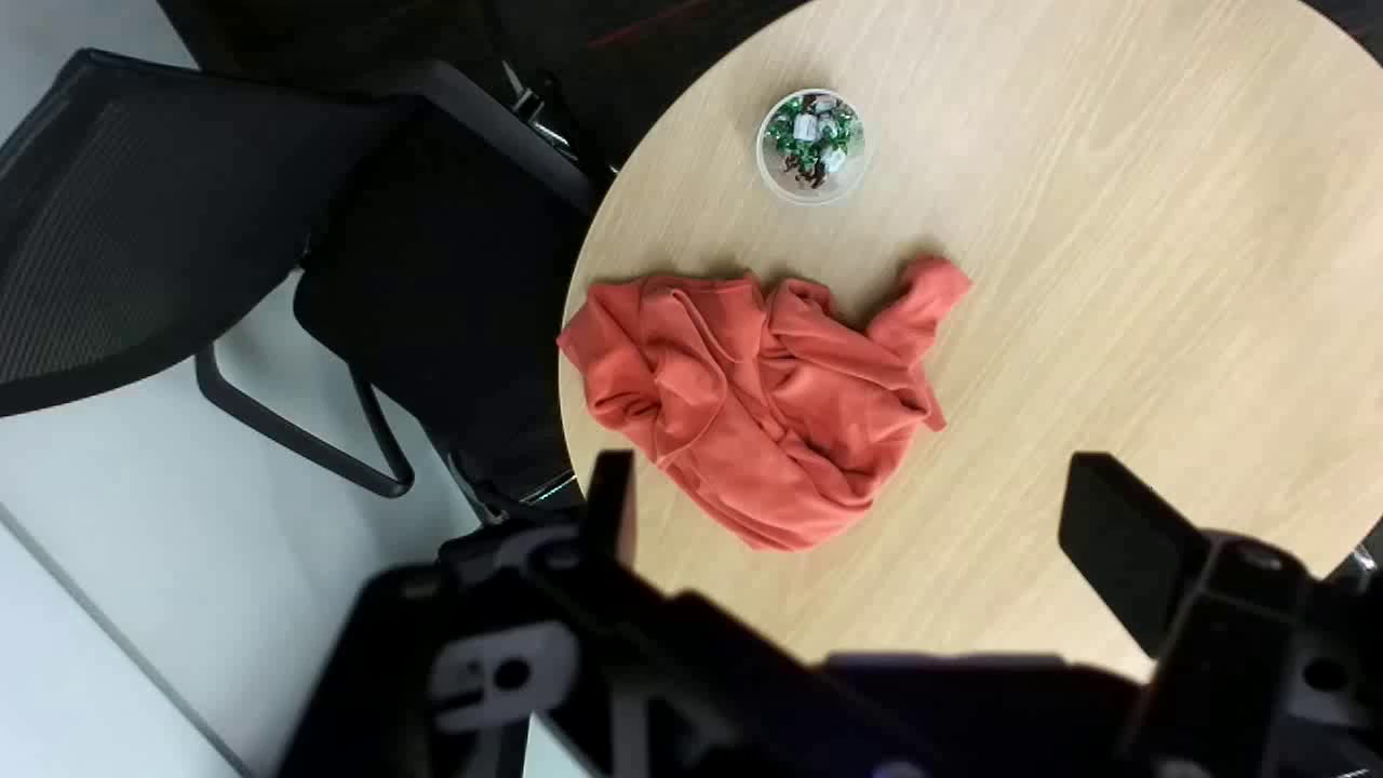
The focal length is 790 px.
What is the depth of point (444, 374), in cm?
120.4
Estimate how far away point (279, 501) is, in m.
1.246
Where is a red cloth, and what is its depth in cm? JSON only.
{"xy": [756, 400], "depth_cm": 79.5}
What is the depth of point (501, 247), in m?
1.099
